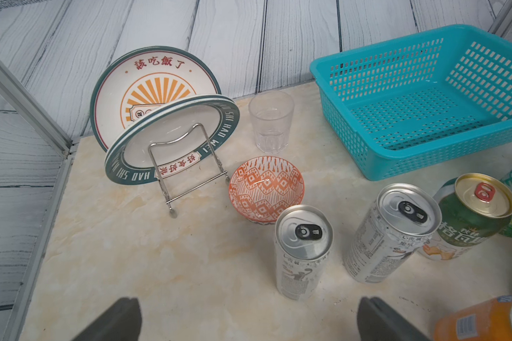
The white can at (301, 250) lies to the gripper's right.
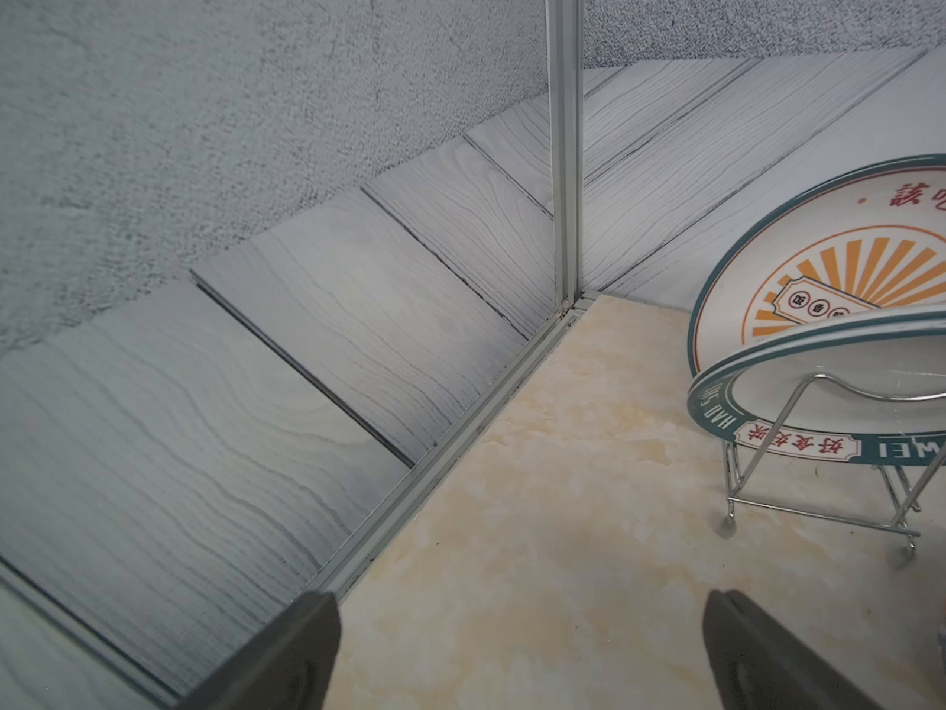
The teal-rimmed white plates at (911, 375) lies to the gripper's right.
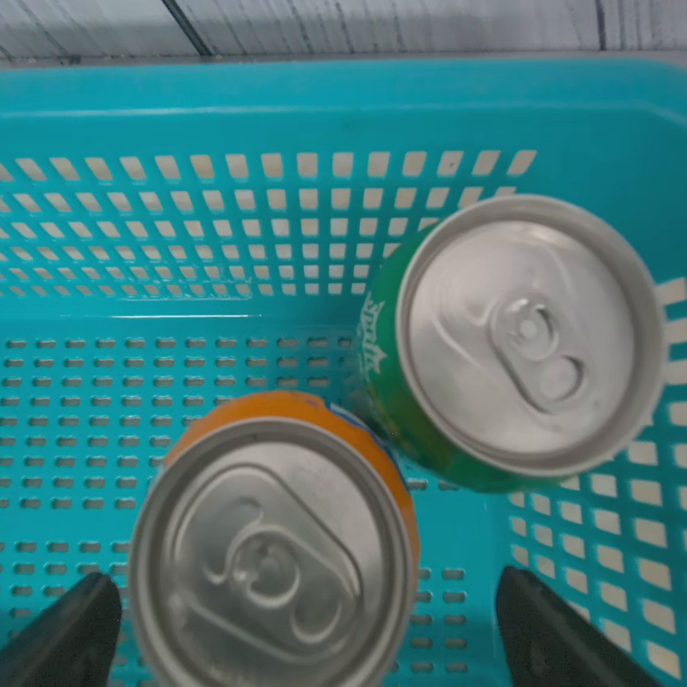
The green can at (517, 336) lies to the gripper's right.
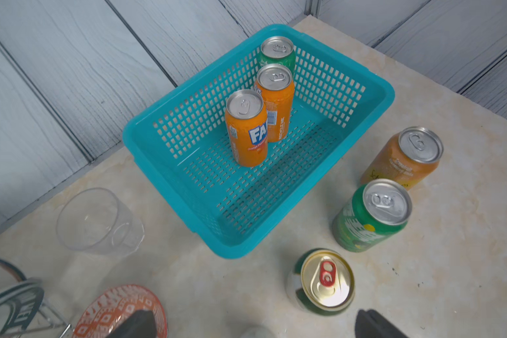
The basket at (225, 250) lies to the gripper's left.
